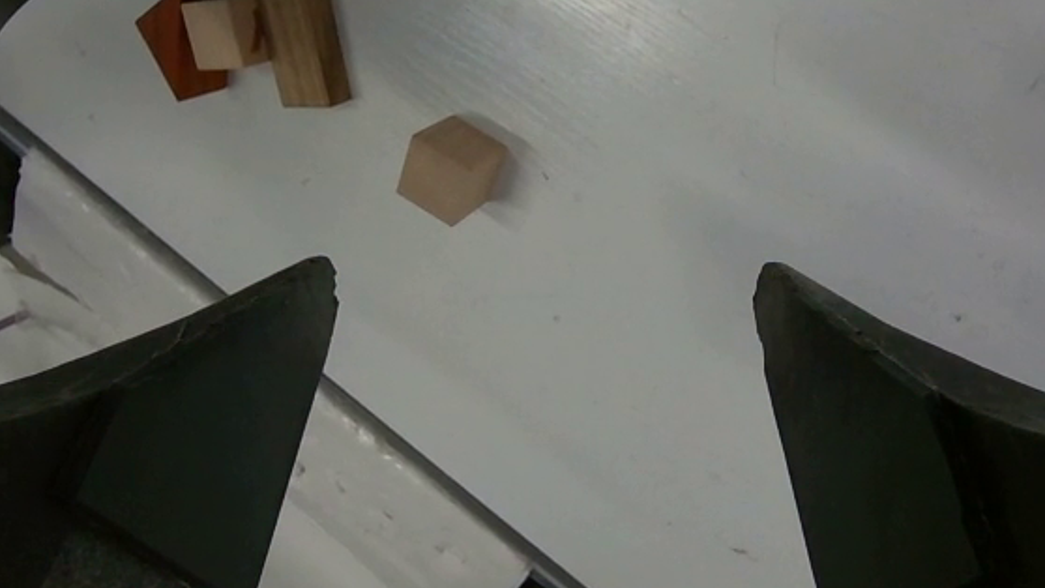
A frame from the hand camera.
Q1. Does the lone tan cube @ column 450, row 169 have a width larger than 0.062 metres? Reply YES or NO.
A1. NO

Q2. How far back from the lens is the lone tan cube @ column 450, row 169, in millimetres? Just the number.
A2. 292

